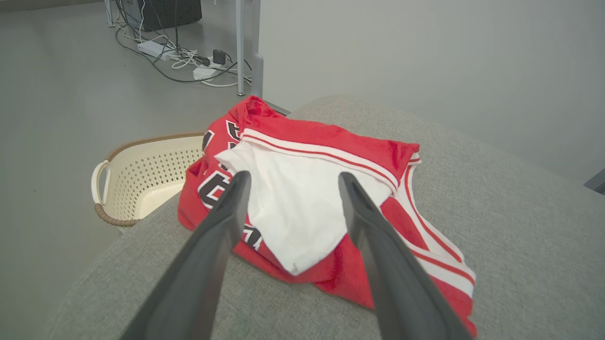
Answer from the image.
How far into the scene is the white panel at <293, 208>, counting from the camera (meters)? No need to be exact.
0.18 m

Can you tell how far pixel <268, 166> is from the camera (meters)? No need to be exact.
0.21 m

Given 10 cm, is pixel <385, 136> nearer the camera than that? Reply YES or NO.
NO

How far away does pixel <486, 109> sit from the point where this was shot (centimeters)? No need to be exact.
55 cm

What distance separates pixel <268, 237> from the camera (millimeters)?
156 mm

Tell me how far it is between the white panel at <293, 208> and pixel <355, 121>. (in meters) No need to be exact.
0.21 m

